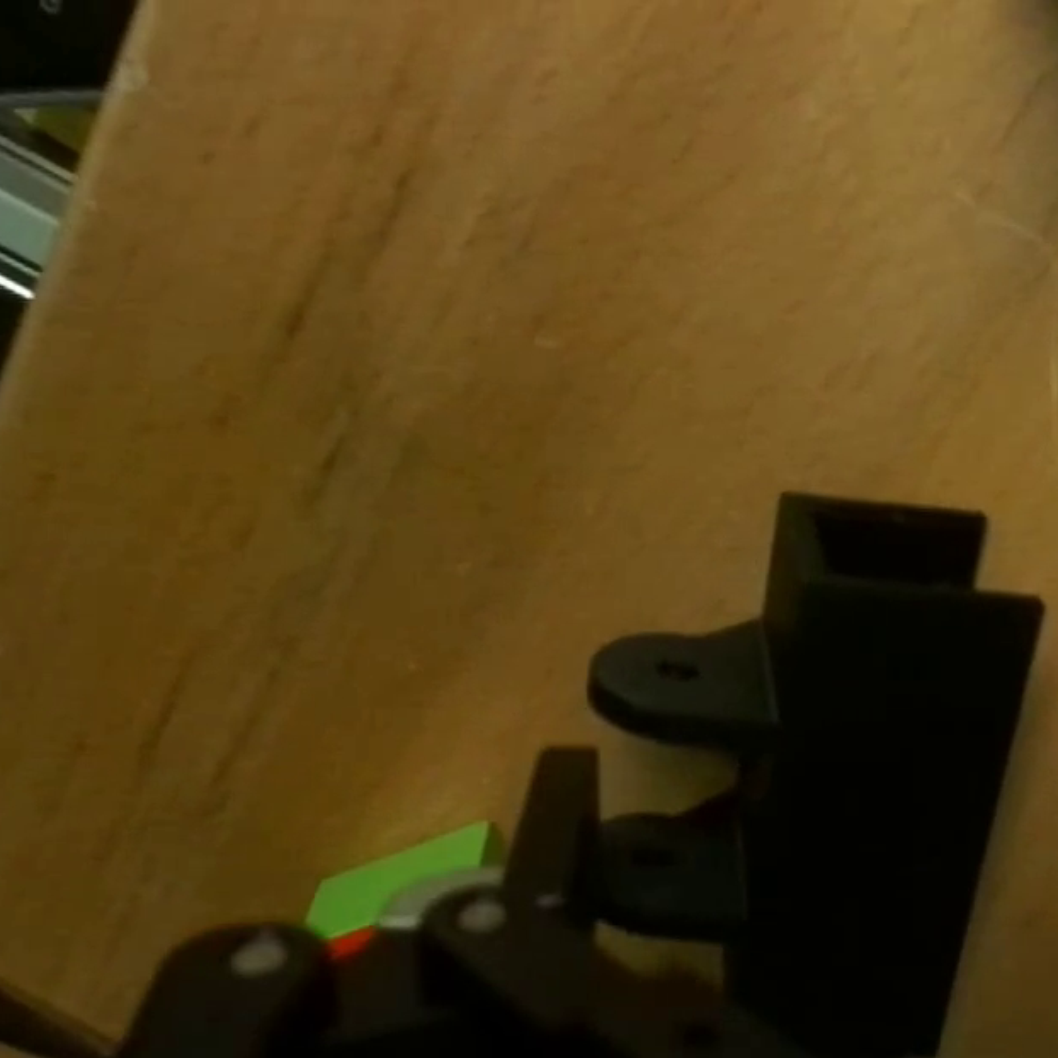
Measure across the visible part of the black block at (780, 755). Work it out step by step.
True span ~ 5.6 cm
Endpoints: (593, 710), (996, 809)
Span in pixels = sqrt((996 - 593)**2 + (809 - 710)**2) = 415 px
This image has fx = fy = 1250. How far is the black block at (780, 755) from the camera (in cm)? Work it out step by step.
Distance from the camera = focal length * true span / span in pixels = 1250 * 5.6 / 415 = 16.9 cm
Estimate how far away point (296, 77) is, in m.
0.161
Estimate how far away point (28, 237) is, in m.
0.259
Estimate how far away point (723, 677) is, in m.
0.171
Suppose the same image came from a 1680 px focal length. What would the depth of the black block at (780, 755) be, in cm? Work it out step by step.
Distance from the camera = focal length * true span / span in pixels = 1680 * 5.6 / 415 = 22.7 cm
